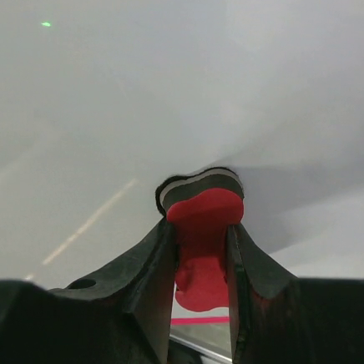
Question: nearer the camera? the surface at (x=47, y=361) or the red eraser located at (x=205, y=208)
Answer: The surface at (x=47, y=361).

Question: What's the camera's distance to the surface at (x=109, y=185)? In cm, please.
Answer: 13.9 centimetres.

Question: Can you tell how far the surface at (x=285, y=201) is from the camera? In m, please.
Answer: 0.146 metres.

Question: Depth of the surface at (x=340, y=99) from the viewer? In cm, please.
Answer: 11.5 centimetres.

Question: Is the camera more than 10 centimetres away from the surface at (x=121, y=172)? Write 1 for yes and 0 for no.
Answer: 1

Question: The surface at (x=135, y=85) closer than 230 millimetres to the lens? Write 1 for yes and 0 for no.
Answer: 1

